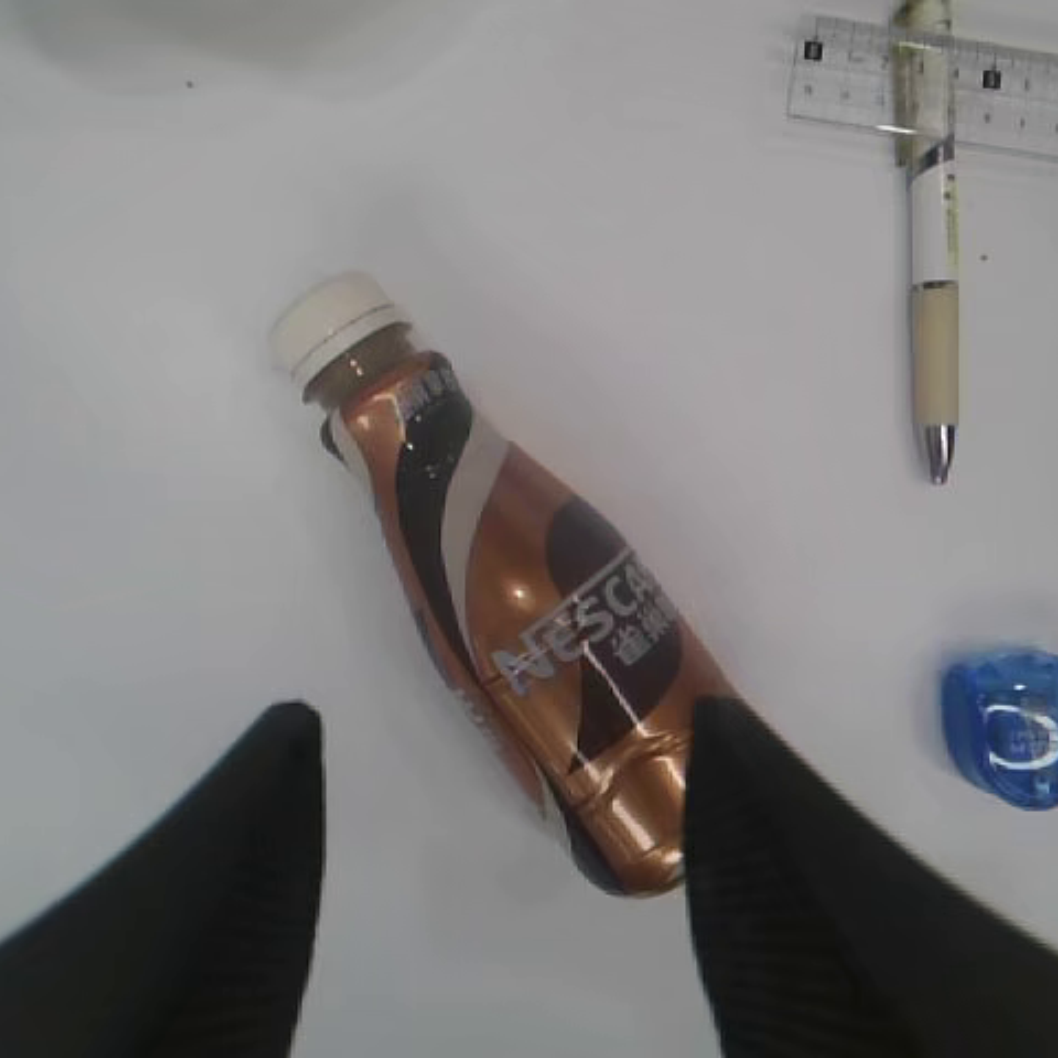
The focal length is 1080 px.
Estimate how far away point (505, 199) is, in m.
0.301
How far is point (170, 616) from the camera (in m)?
0.296
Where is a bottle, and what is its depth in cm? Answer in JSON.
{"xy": [567, 655], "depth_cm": 24.5}
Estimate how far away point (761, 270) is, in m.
0.303
